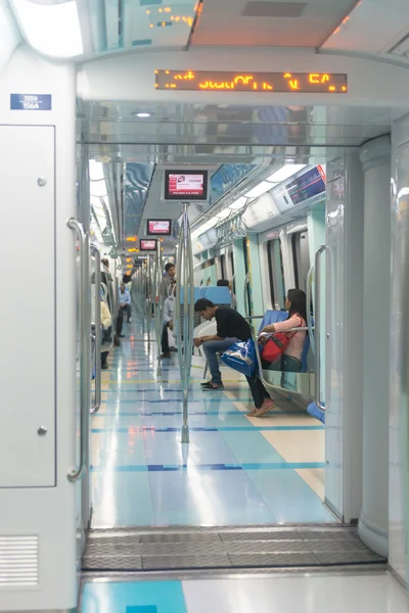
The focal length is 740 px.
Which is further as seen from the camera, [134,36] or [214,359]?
[214,359]

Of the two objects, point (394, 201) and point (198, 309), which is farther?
point (198, 309)

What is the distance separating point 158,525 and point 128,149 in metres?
2.34

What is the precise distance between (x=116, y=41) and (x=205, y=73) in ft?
1.48

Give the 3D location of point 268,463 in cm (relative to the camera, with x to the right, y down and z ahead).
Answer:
(55, 136, 640)

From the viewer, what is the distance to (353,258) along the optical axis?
4637mm

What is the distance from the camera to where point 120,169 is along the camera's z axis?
10.1 meters

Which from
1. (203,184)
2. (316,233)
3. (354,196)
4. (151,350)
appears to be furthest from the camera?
(151,350)

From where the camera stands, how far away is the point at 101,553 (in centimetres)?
413

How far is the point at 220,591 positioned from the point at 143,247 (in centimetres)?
1576

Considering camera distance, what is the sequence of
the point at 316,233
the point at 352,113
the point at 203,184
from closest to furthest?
1. the point at 352,113
2. the point at 203,184
3. the point at 316,233

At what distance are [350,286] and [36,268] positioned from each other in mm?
2159

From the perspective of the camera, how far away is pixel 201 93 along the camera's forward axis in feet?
11.4

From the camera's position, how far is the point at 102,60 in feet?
11.2

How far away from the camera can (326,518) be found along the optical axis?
4.80 m

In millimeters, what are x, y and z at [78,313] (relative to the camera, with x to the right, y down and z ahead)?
(-596, 31, 3480)

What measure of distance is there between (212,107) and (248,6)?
0.64 meters

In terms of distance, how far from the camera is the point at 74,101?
10.8ft

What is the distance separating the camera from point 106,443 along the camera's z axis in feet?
23.5

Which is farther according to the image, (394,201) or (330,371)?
(330,371)

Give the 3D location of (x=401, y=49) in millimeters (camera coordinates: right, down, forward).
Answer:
(909, -1188, 3408)

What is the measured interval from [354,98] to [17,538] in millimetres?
2577

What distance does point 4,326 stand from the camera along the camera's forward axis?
10.6 feet
